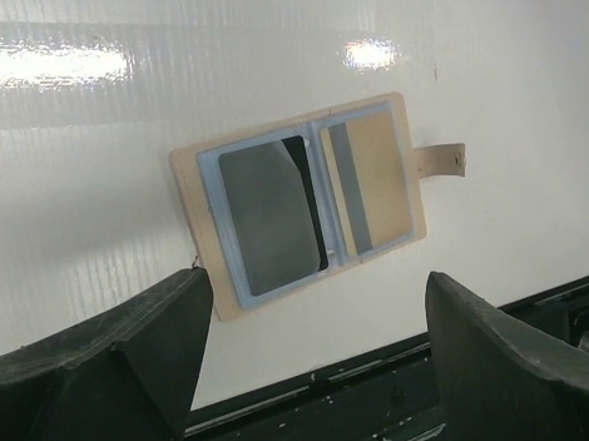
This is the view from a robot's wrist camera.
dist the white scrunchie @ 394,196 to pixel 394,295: Not found.
grey card (x, y): 263,219
depth to the gold card: 32 centimetres.
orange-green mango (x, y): Orange-green mango not found.
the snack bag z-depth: Not visible.
